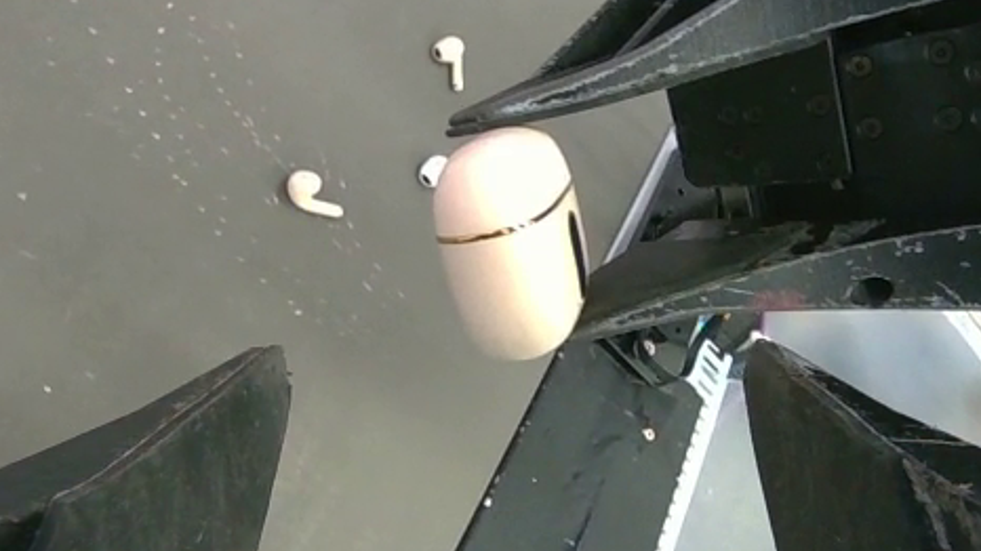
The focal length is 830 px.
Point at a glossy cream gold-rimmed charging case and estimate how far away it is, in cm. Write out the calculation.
Location: (508, 217)
Endpoints: (487, 135), (538, 356)
Span in pixels = sqrt((538 - 487)^2 + (356 - 135)^2) = 227 px
Physical span: about 4.3 cm
Depth = focal length * physical span / span in pixels = 830 * 4.3 / 227 = 15.7 cm
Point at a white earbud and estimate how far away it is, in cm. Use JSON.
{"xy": [302, 186], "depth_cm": 40.2}
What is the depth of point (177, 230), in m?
0.364
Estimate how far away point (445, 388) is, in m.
0.428
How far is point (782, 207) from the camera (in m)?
0.221
